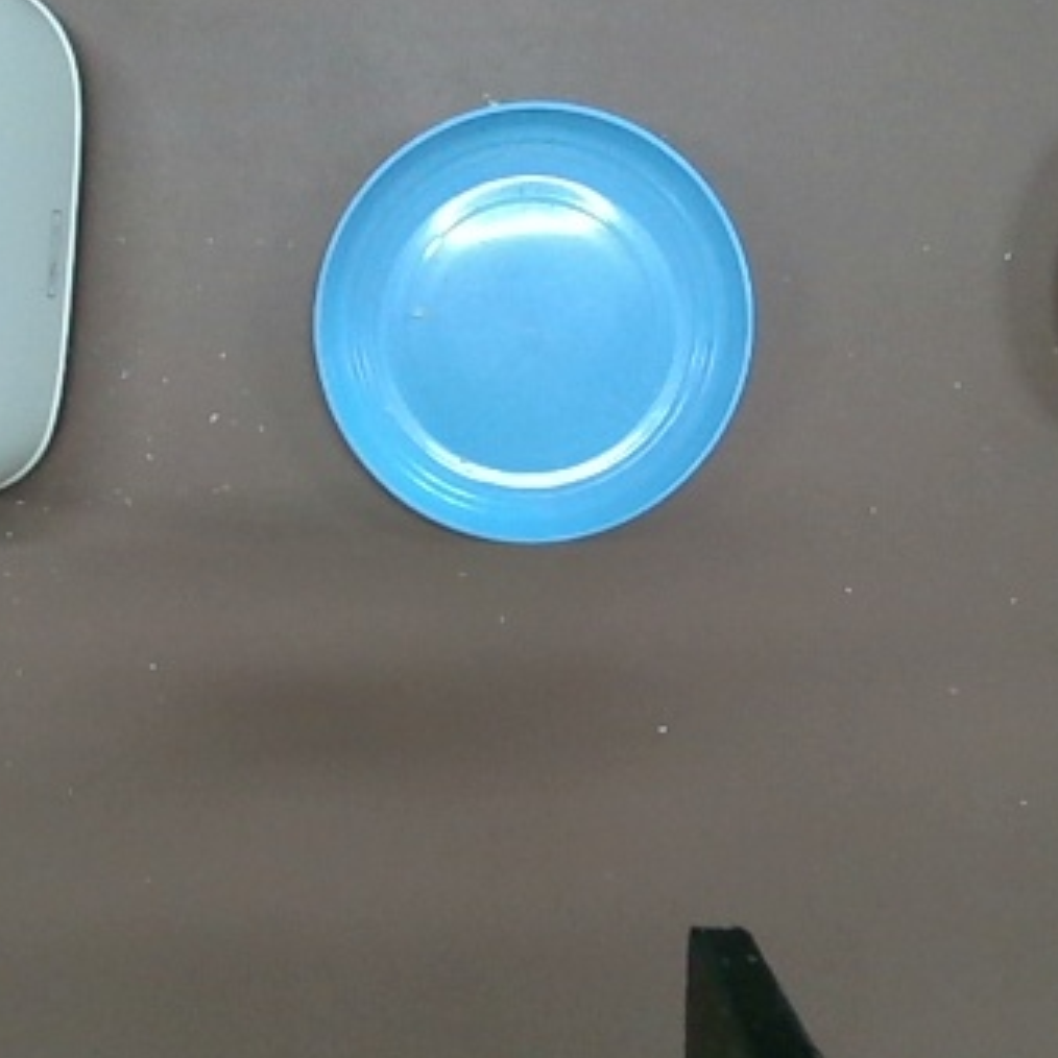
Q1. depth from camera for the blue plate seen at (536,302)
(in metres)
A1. 0.563 m

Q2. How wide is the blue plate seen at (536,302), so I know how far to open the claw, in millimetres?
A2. 197 mm

